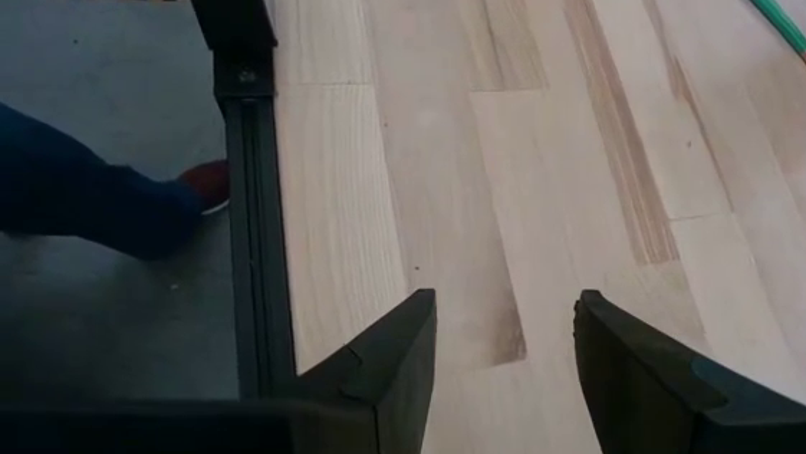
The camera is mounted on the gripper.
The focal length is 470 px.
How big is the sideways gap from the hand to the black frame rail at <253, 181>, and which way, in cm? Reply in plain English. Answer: With respect to the gripper tips, the lateral displacement of the black frame rail at <253, 181> is 9.8 cm to the left.
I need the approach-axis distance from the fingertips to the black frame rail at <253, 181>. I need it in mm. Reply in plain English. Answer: The axial distance from the jaws to the black frame rail at <253, 181> is 93 mm.
